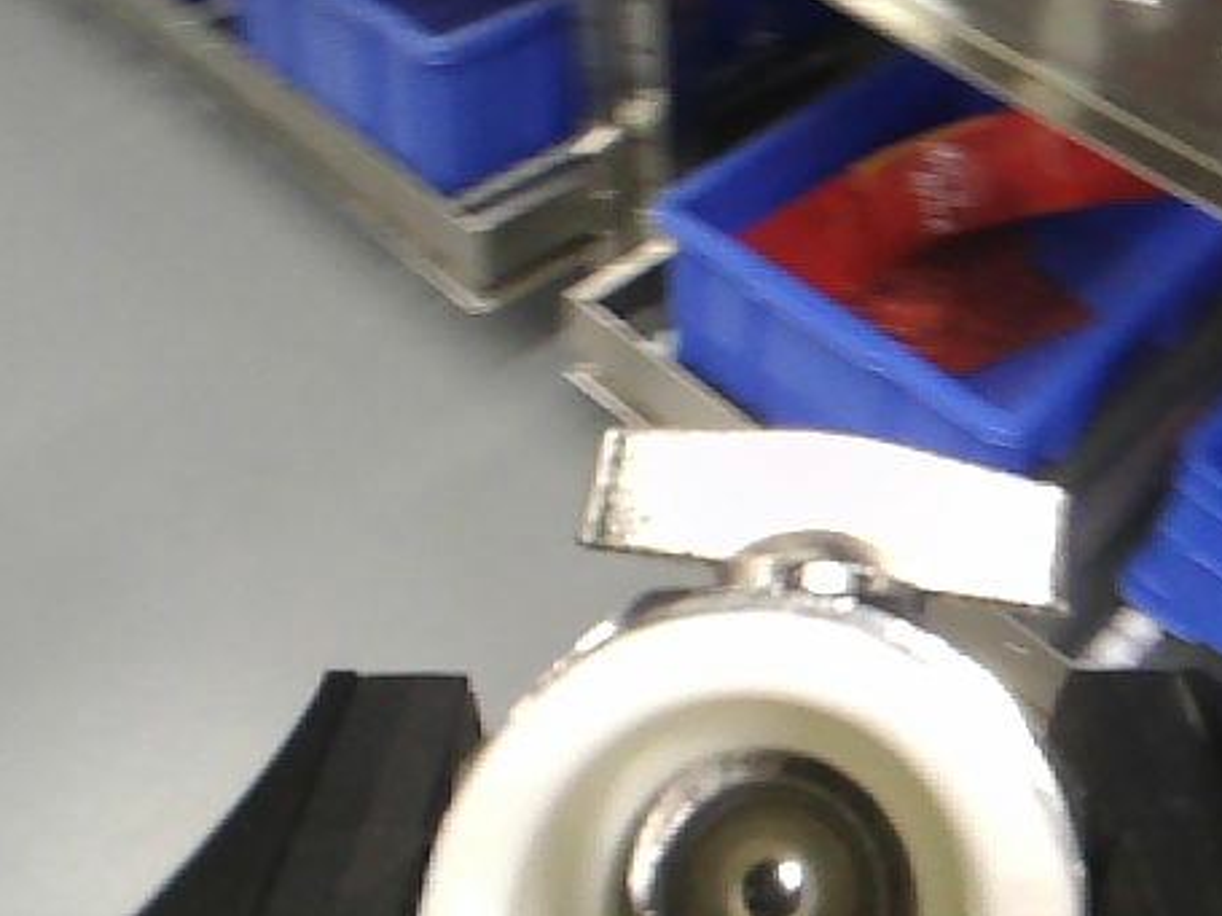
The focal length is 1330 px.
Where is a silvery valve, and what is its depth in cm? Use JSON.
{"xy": [761, 844], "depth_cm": 11.8}
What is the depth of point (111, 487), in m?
1.408
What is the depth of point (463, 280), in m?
1.395
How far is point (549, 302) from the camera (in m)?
1.565
